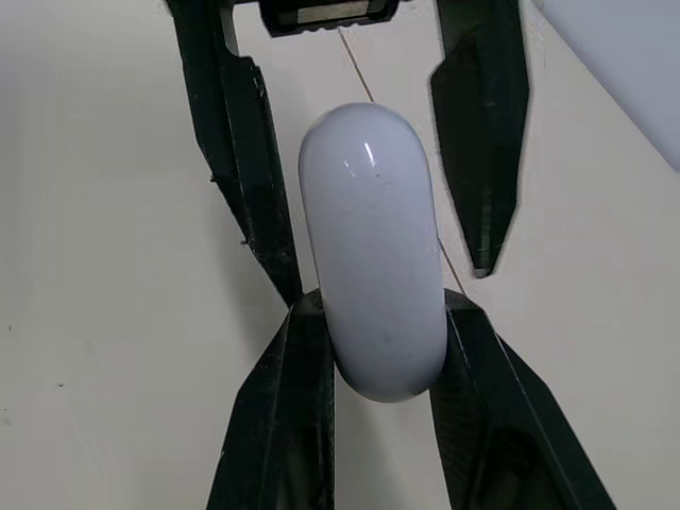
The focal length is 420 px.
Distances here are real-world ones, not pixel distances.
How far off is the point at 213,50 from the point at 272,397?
0.07 metres

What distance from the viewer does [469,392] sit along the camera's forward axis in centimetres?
6.3

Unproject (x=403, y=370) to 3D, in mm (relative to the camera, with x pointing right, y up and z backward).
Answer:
(10, -19, -68)

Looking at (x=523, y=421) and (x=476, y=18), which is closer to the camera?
(x=523, y=421)

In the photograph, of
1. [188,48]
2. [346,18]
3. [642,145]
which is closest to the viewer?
[188,48]

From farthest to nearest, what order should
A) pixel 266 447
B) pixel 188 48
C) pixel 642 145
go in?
pixel 642 145
pixel 188 48
pixel 266 447

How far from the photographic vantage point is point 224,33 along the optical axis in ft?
0.28

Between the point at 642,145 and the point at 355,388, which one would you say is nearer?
the point at 355,388

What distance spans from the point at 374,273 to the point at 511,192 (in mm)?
45

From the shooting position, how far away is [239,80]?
3.39 inches

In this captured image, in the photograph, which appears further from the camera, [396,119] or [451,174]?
[451,174]

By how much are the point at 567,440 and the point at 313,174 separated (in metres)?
0.06

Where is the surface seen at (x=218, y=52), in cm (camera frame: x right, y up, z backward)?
(-2.6, 4.3, -8.5)

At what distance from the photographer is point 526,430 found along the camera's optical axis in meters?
0.06

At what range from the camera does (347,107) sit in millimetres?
71

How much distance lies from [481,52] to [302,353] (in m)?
0.07

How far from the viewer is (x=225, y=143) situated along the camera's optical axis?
0.09 meters

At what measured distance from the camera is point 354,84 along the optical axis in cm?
30.6

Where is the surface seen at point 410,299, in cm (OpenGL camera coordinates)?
(1.1, -0.7, -6.7)

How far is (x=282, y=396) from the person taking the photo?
0.203 feet

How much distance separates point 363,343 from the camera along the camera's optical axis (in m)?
0.07
